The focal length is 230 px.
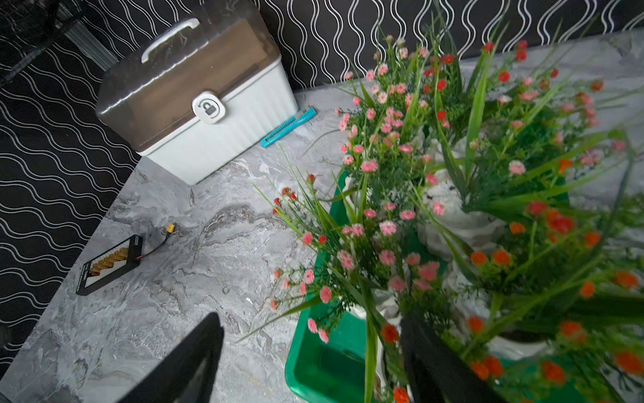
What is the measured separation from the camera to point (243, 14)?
1.183 ft

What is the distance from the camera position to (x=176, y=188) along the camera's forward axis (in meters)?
0.536

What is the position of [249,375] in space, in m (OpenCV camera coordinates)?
(-0.099, 0.218, 0.305)

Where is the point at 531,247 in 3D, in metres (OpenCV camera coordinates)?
(0.122, 0.025, 0.138)

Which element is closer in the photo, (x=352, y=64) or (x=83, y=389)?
(x=83, y=389)

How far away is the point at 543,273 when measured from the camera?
0.465 feet

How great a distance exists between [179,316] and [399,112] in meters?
0.438

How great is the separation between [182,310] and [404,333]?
1.342ft

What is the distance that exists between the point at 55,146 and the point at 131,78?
0.365 metres

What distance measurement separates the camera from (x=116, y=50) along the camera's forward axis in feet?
2.013

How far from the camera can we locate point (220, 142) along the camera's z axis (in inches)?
18.89

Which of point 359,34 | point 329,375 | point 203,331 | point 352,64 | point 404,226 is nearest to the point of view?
point 203,331

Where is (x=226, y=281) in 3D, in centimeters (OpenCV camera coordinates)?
(-16.4, 12.7, 38.0)

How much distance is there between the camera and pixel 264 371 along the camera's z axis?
30.2 centimetres

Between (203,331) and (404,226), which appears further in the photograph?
(404,226)

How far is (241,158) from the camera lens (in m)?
0.522

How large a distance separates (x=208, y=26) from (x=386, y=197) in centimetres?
41.4

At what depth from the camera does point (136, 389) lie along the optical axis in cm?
5.9

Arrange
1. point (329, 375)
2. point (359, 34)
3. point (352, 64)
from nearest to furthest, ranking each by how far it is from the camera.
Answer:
point (329, 375) → point (359, 34) → point (352, 64)

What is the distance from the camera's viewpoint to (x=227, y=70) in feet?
1.307

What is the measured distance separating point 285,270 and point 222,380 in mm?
159

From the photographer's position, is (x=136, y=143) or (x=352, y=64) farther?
(x=352, y=64)

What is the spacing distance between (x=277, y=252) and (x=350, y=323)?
0.153 meters
